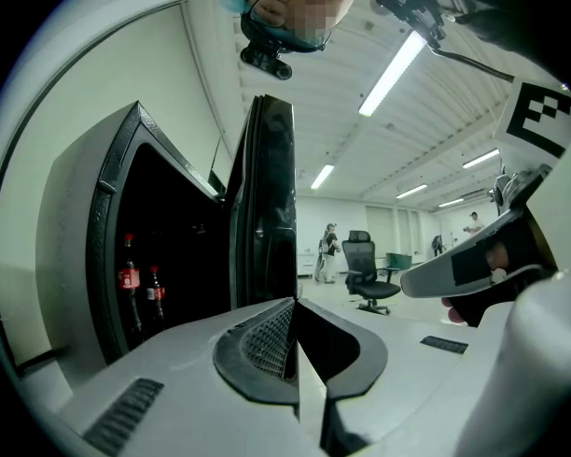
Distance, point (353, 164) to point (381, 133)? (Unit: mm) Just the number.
1141
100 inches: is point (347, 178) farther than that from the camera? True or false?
True.
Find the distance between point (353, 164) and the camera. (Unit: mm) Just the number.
3060
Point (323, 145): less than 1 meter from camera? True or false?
False.
